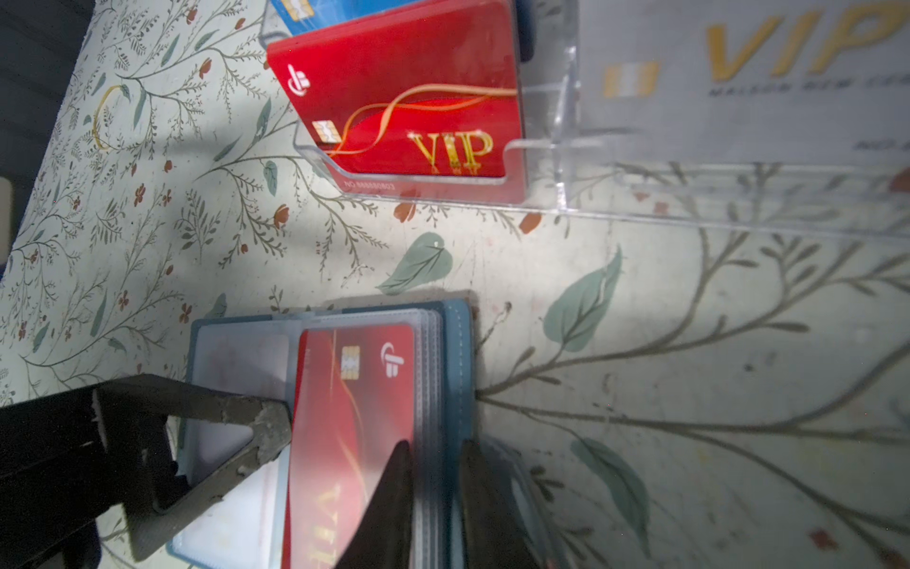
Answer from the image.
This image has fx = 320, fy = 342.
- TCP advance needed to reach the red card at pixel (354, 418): 1.5 cm
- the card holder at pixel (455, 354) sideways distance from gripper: right by 0.7 cm
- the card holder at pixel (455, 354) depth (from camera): 10.4 cm
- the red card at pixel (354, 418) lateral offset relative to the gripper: left by 2.7 cm
